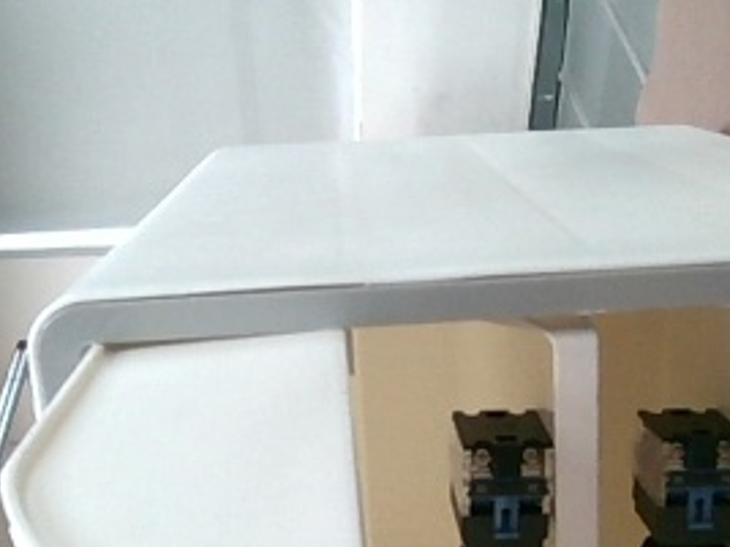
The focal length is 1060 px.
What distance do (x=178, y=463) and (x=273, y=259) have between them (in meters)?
0.10

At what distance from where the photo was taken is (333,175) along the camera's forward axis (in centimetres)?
45.3

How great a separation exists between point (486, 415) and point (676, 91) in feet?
1.28

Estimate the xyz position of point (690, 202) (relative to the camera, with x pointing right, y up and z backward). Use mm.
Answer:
(105, 23, -336)

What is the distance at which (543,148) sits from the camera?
19.15 inches

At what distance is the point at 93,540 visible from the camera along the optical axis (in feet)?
0.56

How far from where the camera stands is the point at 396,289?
0.26 metres

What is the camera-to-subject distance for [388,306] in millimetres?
261

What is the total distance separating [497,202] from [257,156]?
0.678 ft

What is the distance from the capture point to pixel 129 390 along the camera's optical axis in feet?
0.78

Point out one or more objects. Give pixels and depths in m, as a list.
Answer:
- red-capped button [491,545]: 0.341 m
- green-capped button [679,529]: 0.347 m

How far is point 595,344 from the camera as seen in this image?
27.6cm

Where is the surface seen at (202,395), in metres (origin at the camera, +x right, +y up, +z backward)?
(-0.034, -0.027, -0.229)

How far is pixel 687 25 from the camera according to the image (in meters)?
0.66
